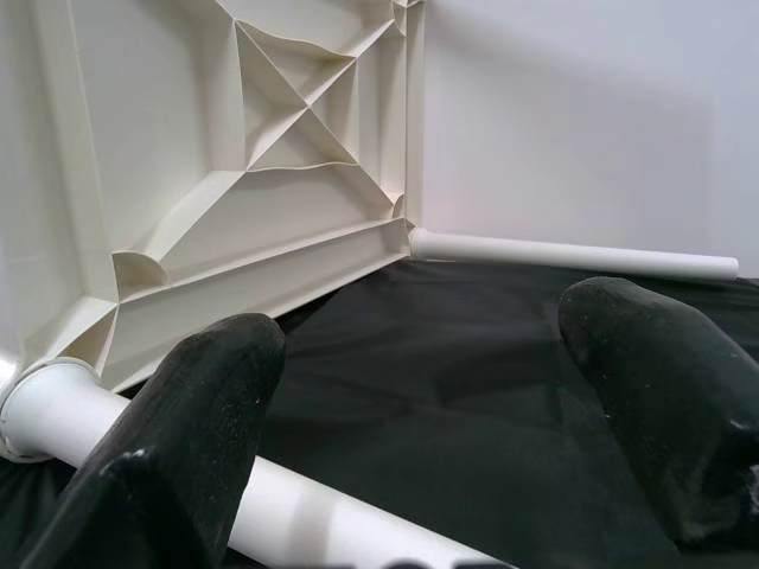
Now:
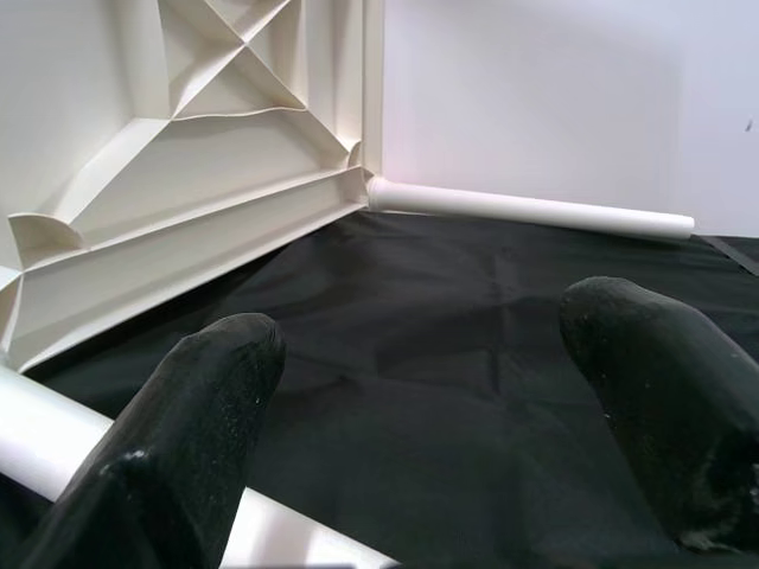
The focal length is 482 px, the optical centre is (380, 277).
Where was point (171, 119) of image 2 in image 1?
[245, 170]
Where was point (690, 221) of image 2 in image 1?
[734, 262]
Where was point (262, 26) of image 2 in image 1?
[322, 92]
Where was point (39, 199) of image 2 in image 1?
[134, 239]
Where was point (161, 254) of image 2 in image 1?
[231, 293]
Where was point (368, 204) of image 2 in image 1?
[409, 253]
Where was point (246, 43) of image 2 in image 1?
[309, 105]
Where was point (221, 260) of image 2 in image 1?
[281, 301]
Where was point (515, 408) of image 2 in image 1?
[578, 438]
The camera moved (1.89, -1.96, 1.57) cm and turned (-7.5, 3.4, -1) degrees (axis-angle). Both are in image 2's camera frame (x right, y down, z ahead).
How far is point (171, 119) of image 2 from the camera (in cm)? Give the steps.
In image 1: (245, 170)
Lens distortion: small
Corrected for the turn = (245, 170) rotated by (7.5, -3.4, 1) degrees = (210, 96)
Disparity in x = 210 - 171 = 39 px
Pixels from centre = 210 - 380 = -170 px
Depth = (focal length * move right - pixels from centre * move ahead) / disparity = (482 * 1.89 - (-170) * 1.57) / 39 = (910.98 - (-266.9)) / 39 = 1177.88 / 39 = 30.2 cm
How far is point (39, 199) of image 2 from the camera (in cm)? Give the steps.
In image 1: (134, 239)
Lens distortion: small
Corrected for the turn = (134, 239) rotated by (7.5, -3.4, 1) degrees = (93, 167)
Disparity in x = 93 - 39 = 54 px
Pixels from centre = 93 - 380 = -287 px
Depth = (focal length * move right - pixels from centre * move ahead) / disparity = (482 * 1.89 - (-287) * 1.57) / 54 = (910.98 - (-450.59)) / 54 = 1361.57 / 54 = 25.2 cm
